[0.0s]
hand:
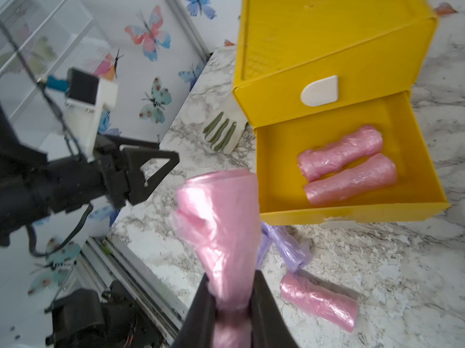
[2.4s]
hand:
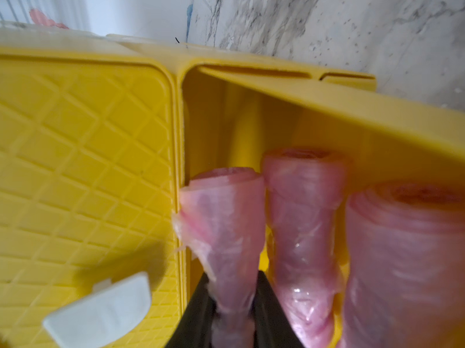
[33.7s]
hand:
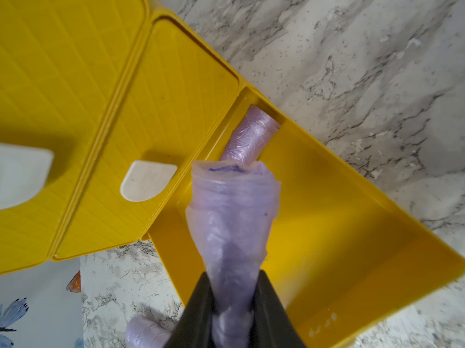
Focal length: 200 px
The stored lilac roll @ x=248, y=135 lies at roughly 18 cm from the camera.
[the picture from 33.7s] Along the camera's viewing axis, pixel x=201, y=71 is 11 cm out.
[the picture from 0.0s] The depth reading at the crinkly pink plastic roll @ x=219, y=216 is 7 cm.
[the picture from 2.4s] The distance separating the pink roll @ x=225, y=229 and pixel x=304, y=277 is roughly 5 cm.
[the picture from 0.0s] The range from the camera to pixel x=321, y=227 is 34 cm.
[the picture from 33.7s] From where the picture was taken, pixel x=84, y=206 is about 13 cm away.
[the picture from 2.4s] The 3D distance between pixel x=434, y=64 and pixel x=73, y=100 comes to 18 cm.
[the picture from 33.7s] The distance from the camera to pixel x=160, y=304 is 30 cm.
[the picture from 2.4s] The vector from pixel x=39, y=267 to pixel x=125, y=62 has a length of 7 cm.
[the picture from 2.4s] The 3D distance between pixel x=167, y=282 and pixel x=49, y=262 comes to 5 cm.
